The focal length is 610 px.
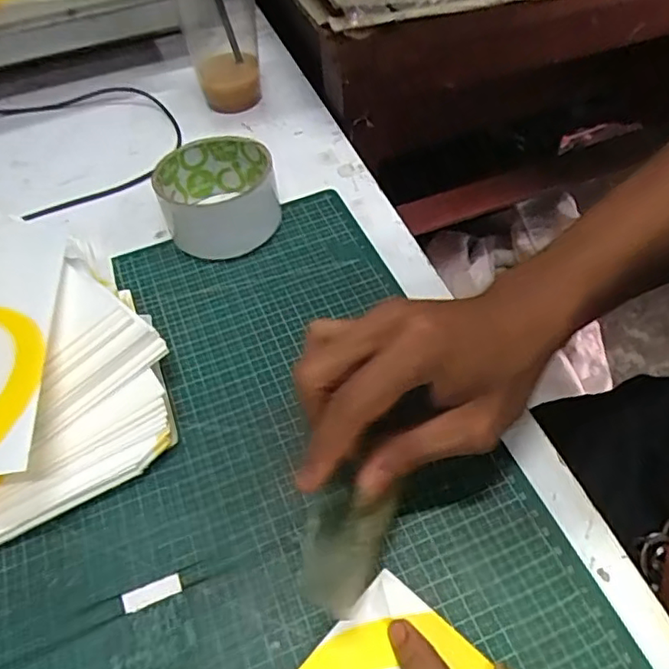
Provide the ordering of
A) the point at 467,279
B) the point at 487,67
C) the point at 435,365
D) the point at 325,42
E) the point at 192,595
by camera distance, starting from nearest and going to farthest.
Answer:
the point at 435,365
the point at 192,595
the point at 325,42
the point at 487,67
the point at 467,279

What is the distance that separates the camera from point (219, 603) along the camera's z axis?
28.8 centimetres

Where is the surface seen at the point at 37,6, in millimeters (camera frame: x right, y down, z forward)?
(-258, -285, 528)

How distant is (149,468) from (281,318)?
0.122 metres

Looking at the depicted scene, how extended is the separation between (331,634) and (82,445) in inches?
6.36

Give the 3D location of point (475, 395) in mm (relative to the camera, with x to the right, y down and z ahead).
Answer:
(64, 28, 276)

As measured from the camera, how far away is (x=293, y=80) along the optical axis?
0.597m

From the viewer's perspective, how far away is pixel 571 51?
0.556m

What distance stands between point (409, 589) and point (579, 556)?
0.274ft

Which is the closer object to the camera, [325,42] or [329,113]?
[325,42]

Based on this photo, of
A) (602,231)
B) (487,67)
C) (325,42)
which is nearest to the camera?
(602,231)

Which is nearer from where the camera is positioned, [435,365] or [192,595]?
[435,365]

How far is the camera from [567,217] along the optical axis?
4.171 ft

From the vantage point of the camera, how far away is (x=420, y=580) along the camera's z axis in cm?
28.8

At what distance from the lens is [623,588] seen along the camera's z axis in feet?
0.928

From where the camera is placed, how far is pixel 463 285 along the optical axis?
45.81 inches

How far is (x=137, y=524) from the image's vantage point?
12.40 inches

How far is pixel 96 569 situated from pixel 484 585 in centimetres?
19.0

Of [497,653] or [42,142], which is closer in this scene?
[497,653]

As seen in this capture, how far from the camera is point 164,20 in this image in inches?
23.19

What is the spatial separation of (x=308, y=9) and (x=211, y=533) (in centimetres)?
40.1

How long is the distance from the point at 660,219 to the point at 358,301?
179 mm

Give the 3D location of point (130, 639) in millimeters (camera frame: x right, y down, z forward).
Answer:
(-95, 141, 282)
